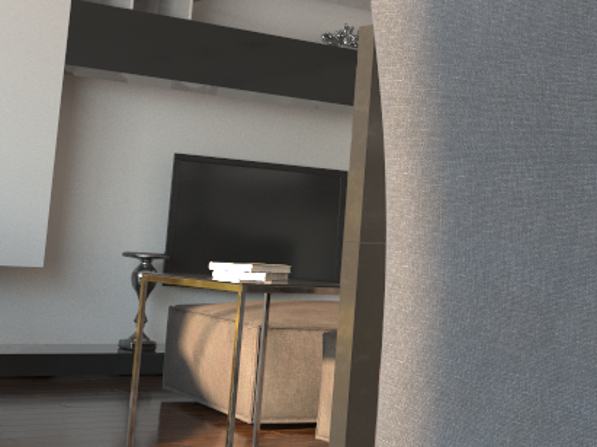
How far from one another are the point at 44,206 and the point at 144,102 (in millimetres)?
945

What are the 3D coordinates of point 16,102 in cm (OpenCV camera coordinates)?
(-129, -57, 619)

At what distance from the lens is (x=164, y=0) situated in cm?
689

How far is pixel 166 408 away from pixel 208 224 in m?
1.86

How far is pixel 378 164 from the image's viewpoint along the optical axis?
3404 mm

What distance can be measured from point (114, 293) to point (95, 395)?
51.7 inches

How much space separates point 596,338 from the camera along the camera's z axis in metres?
1.10

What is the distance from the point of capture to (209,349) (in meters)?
5.13

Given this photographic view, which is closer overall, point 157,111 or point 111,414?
point 111,414

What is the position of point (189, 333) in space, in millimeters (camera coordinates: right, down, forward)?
(-428, 435, 5400)

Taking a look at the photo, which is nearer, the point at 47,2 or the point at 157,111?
the point at 47,2

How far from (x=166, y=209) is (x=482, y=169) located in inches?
232

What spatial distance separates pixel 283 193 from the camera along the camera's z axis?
7260 mm

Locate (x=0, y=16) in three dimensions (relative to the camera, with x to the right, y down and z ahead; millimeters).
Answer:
(-1361, -966, 6132)

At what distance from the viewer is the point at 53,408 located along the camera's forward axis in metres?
5.18

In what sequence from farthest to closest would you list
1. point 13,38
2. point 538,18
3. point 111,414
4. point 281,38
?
point 281,38 → point 13,38 → point 111,414 → point 538,18

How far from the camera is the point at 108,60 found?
642 cm

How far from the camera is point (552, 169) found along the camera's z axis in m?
1.13

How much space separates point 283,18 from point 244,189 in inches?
41.0

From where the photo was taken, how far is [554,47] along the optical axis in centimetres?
111

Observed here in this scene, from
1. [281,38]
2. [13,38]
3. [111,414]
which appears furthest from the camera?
[281,38]

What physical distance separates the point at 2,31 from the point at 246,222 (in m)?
1.72

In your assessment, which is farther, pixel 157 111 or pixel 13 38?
pixel 157 111
